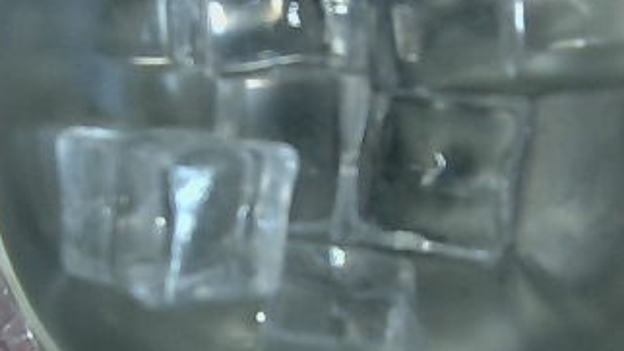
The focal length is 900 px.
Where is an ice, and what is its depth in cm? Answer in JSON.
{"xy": [175, 216], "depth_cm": 12.0}
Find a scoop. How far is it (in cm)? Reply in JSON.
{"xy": [566, 348], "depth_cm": 11.3}
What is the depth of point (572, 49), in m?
0.126
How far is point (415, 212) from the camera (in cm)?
12.6
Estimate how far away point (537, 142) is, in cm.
12.6
